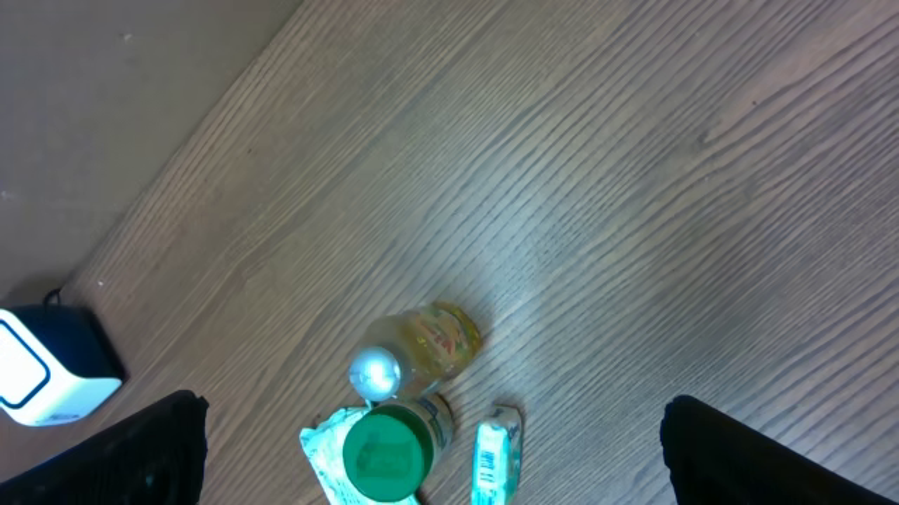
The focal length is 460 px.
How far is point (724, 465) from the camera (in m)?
0.08
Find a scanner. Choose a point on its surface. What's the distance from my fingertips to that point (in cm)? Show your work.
Where the fingertips would meet: pixel (444, 417), depth ≈ 9.5 cm
Scanner: pixel (41, 368), depth ≈ 45.4 cm
Ahead = object depth - fingertip depth = 45.4 - 9.5 = 35.9 cm
Right of the fingertips ≈ -40.6 cm
Down from the fingertips ≈ 8.4 cm
Distance = √(ahead² + right² + down²) = √(35.9² + (-40.6)² + 8.4²) = 54.8 cm
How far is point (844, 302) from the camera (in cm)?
33.0
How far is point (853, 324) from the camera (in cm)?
32.8
